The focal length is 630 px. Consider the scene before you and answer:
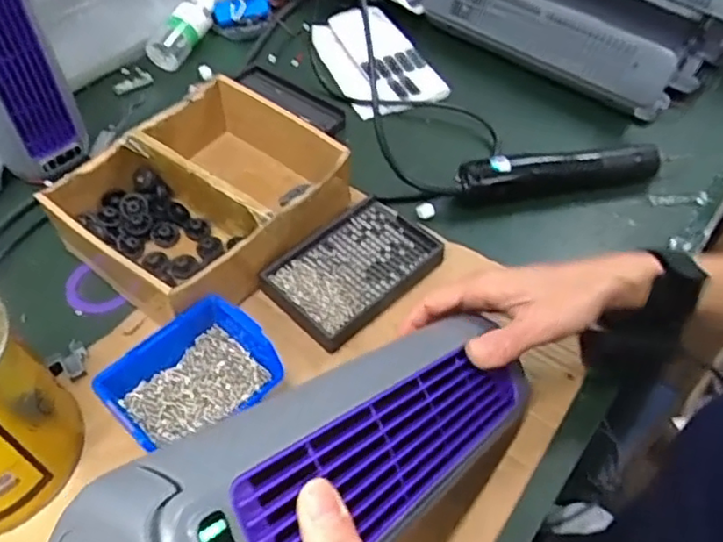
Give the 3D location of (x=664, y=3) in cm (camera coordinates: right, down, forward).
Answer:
(35.0, -31.0, 73.1)

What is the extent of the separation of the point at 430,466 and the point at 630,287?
0.194 metres

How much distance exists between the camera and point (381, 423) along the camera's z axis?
28.8cm

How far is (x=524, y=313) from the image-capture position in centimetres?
39.5

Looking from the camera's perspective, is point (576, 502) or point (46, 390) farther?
point (576, 502)

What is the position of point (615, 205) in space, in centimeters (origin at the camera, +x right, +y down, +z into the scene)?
(24.6, -6.3, 61.1)

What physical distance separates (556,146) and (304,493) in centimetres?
57.6

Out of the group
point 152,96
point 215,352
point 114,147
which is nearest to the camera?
point 215,352

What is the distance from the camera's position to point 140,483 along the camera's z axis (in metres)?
0.201

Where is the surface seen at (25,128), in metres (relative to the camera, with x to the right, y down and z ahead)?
(-0.308, -0.131, 0.570)

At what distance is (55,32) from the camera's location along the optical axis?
66.7 centimetres

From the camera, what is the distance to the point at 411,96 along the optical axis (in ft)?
2.292

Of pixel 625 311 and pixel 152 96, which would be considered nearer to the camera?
pixel 625 311

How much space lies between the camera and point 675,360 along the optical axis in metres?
0.480

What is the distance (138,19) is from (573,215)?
1.741ft

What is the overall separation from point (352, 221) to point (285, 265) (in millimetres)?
76

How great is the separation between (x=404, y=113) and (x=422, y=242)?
209 millimetres

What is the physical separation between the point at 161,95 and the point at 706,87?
24.79 inches

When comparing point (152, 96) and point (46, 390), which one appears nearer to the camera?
point (46, 390)

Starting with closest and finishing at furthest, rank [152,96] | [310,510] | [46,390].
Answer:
[310,510], [46,390], [152,96]

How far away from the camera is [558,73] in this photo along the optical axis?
71.2 cm

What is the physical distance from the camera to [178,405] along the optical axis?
1.482 feet

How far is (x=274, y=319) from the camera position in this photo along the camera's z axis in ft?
1.695
